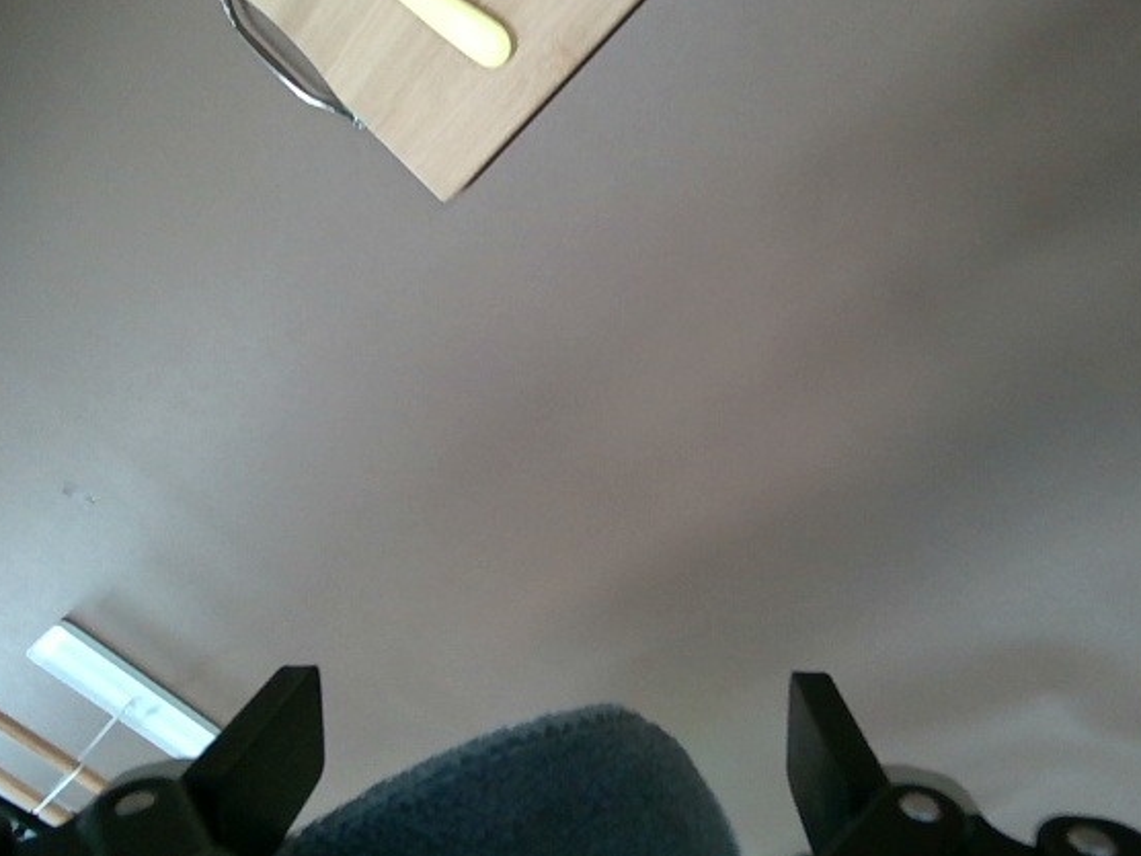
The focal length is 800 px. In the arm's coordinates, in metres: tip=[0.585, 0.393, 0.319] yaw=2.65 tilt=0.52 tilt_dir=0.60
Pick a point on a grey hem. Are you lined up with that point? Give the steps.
Grey hem: pixel (538, 805)
Spot straight below the gripper: (738, 194)
Error right in the image ≈ 0.000 m
Error up in the image ≈ -0.016 m
Image right, in the arm's axes = (cos(yaw), sin(yaw)) = (cos(2.65), sin(2.65)) = (-0.882, 0.472)
Image up, in the arm's axes = (-sin(yaw), cos(yaw)) = (-0.472, -0.882)
Move = error right * image right + error up * image up = 0.000 * (-0.882, 0.472) + (-0.016) * (-0.472, -0.882) = (0.008, 0.014) m
Goal = tip + move = (0.585, 0.393) + (0.008, 0.014) = (0.593, 0.407) m
Distance to move = sqrt(0.008^2 + 0.014^2) = 0.016 m
Lined up (within 0.02 m)? 0.016 < 0.02, so yes
